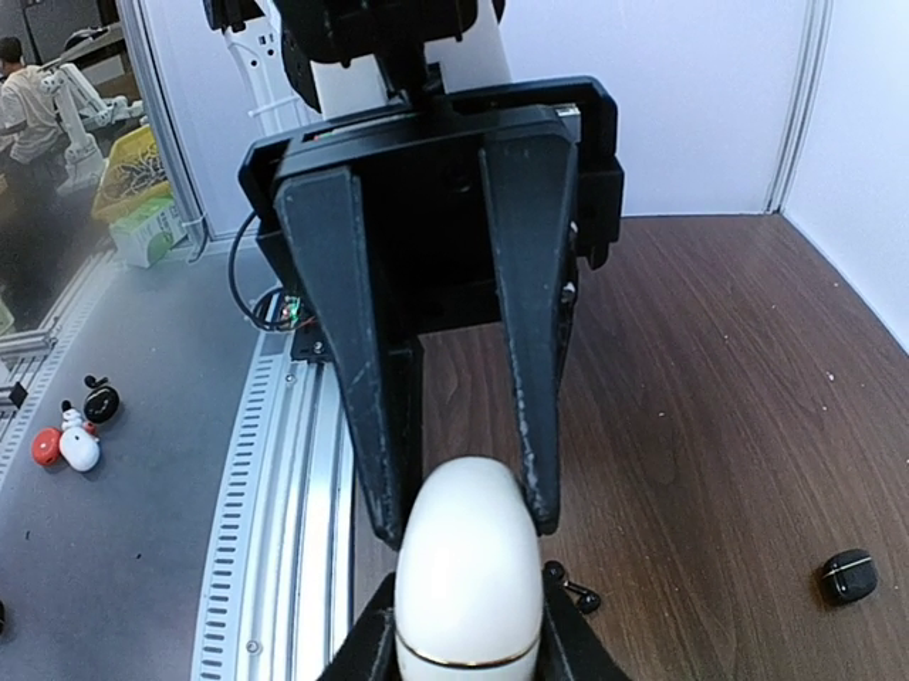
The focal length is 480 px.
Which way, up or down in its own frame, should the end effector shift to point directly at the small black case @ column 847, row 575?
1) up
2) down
2
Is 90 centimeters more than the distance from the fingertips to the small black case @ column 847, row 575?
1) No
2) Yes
2
